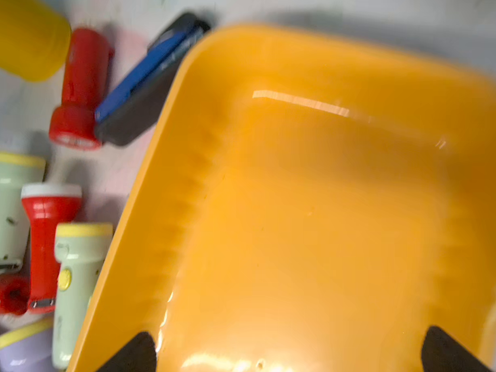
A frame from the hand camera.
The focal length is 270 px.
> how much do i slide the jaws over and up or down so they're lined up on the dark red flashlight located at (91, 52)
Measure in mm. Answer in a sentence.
I'd say 217 mm to the left and 75 mm up.
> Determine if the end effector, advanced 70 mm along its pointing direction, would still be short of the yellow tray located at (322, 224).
Yes
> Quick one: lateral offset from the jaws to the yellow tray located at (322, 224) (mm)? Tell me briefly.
From here, 35 mm to the right.
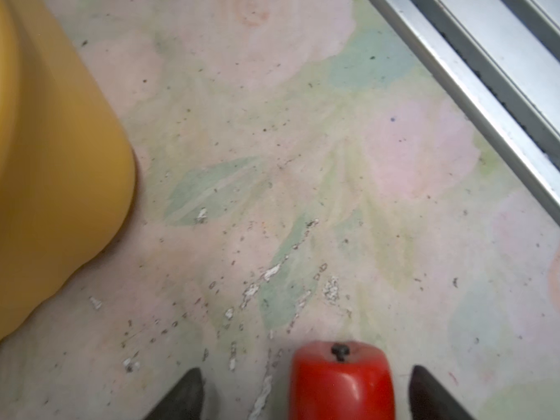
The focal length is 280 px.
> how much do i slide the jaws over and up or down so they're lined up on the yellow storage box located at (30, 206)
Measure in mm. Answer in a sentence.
I'd say 74 mm to the left and 56 mm up.
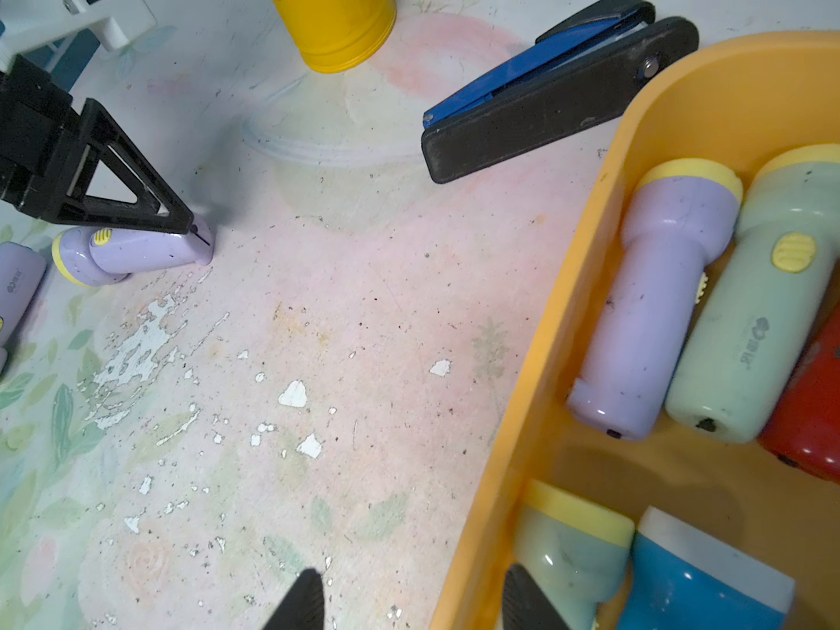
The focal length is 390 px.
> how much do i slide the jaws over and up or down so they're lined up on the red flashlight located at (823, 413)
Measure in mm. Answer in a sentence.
I'd say 159 mm to the right and 5 mm up.
